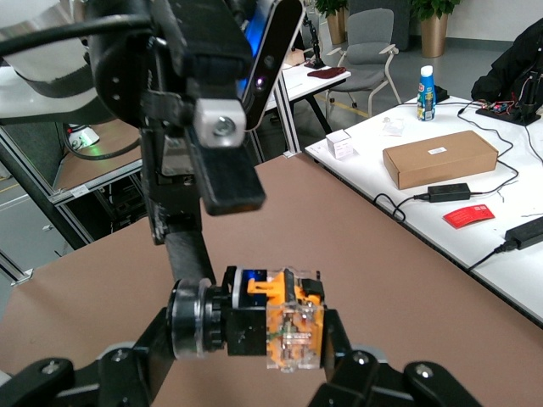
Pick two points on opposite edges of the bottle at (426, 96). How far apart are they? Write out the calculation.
Actual size ~ 20.8 cm
Edge pixels: (426, 66), (426, 120)
Apparent size = 120 - 66 = 54 px
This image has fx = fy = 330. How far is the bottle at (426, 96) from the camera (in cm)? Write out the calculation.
Distance = focal length * actual size / apparent size = 330 * 20.8 / 54 = 127.1 cm
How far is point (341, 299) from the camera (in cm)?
77.6
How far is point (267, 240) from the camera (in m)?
1.008
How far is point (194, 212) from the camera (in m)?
0.263
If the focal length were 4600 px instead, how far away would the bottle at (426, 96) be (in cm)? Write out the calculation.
Distance = focal length * actual size / apparent size = 4600 * 20.8 / 54 = 1771.9 cm
